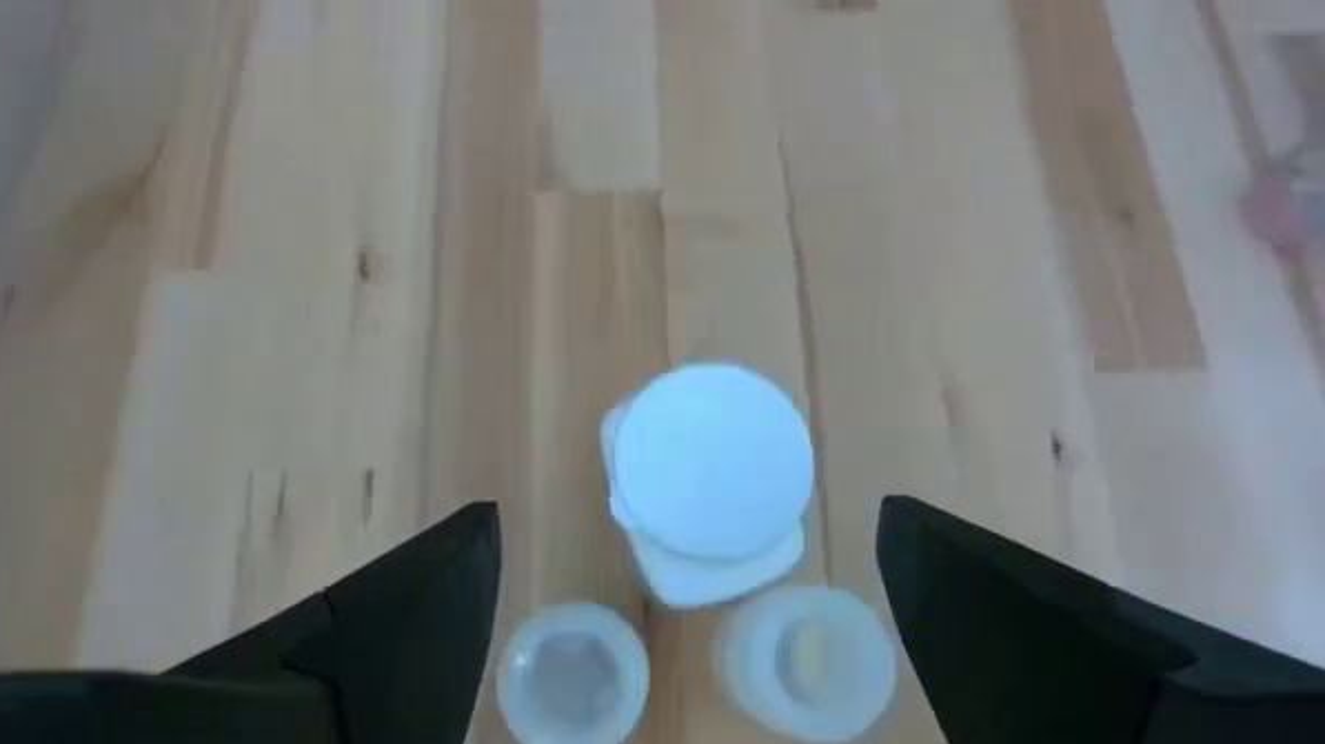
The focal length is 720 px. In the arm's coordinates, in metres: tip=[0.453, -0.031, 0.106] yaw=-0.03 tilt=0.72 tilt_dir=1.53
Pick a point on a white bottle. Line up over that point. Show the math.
White bottle: pixel (709, 463)
Going straight down, the gripper lands at: (676, 561)
Offset right in the image ≈ 0.006 m
Offset up in the image ≈ 0.018 m
Image right, in the arm's axes = (cos(yaw), sin(yaw)) = (cos(-0.03), sin(-0.03)) = (1.000, -0.030)
Image up, in the arm's axes = (-sin(yaw), cos(yaw)) = (0.030, 1.000)
Move = offset right · image right + offset up · image up = 0.006 · (1.000, -0.030) + 0.018 · (0.030, 1.000) = (0.007, 0.018) m
Target = tip + move = (0.453, -0.031) + (0.007, 0.018) = (0.460, -0.013) m
Distance to move = √(0.007² + 0.018²) = 0.019 m
Lined up before moving (within 0.02 m)? 0.019 < 0.02, so yes
